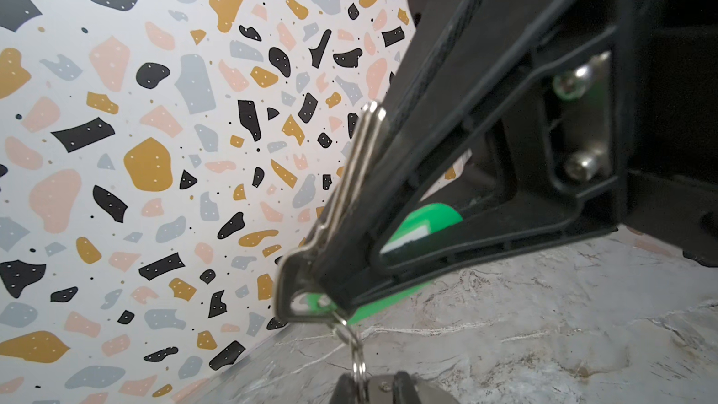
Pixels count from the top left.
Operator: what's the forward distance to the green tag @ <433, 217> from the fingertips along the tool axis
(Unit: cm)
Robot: 1.5 centimeters
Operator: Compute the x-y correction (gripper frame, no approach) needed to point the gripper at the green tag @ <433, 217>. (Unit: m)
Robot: Right: 0.018 meters, up: 0.050 meters
